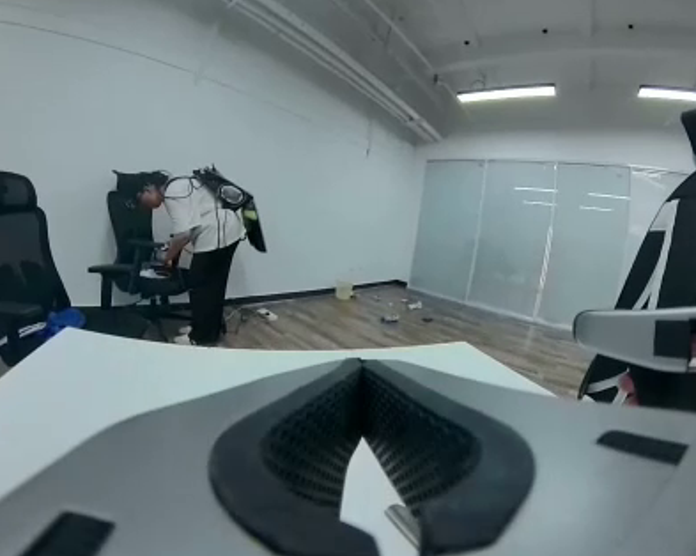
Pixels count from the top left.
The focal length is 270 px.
Question: If you measured from the camera, would point (346, 4) or point (158, 96) be closer?
Answer: point (158, 96)

Question: Range to point (323, 239)?
Answer: 3.28 m

Question: Is the camera closer to point (339, 344) than to point (261, 298)? Write 1 for yes and 0 for no.
Answer: 1

Question: How far away from the viewer does point (404, 131) sit?
Answer: 3.97 m

Question: Need depth of point (567, 383) from the camera.
Answer: 1.84 m

Question: How far is point (346, 4) to point (567, 383)?
Answer: 4.21 m

